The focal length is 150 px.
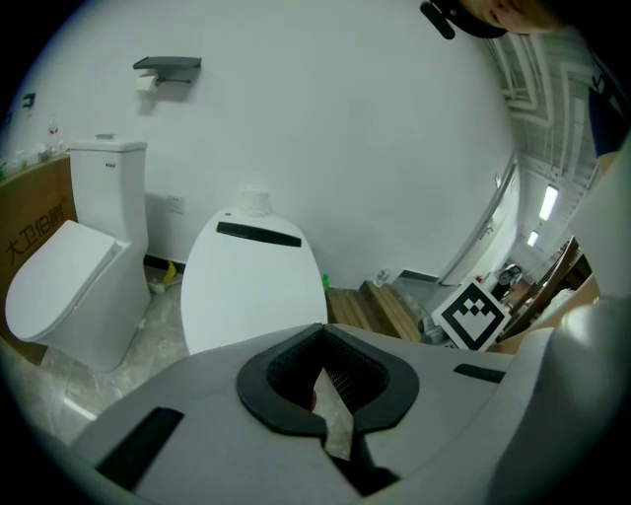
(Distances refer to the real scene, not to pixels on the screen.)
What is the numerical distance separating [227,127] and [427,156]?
3.394ft

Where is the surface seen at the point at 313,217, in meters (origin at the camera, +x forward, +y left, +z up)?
(0.734, 0.030, 0.172)

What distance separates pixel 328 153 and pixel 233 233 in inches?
20.13

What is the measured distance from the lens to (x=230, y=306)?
288 mm

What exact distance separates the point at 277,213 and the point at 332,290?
669mm

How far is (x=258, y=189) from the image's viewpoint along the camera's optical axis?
50.4 cm

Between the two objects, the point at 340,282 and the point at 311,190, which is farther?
the point at 340,282

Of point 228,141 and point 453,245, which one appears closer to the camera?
point 228,141

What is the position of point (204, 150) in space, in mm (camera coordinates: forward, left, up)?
(440, 457, 406)

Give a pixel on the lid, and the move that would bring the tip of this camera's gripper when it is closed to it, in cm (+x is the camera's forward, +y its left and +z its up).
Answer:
(251, 287), offset (23.7, 17.5, -3.6)

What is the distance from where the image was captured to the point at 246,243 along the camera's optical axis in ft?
1.438

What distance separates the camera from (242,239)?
17.33 inches

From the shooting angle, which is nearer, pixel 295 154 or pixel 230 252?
pixel 230 252

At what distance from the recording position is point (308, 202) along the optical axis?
68.6cm

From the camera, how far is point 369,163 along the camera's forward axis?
646 millimetres

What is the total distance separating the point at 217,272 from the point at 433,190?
48.61 inches

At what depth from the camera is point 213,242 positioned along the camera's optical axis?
1.240 ft

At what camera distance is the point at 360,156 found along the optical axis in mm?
618
